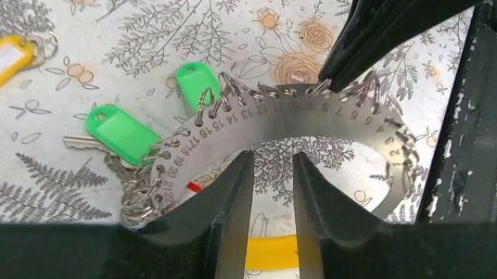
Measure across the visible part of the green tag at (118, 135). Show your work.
Actual size: about 2.2 cm
Endpoints: (109, 148), (132, 117)
Apparent size = sqrt((132 - 109)^2 + (148 - 117)^2) = 39 px
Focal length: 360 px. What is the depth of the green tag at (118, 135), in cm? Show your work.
Distance = focal length * actual size / apparent size = 360 * 2.2 / 39 = 20.3 cm
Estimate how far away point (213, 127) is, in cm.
17.1
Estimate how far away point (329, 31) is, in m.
0.282
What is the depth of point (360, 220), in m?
0.080
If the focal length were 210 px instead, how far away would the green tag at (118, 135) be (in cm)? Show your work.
Distance = focal length * actual size / apparent size = 210 * 2.2 / 39 = 11.8 cm
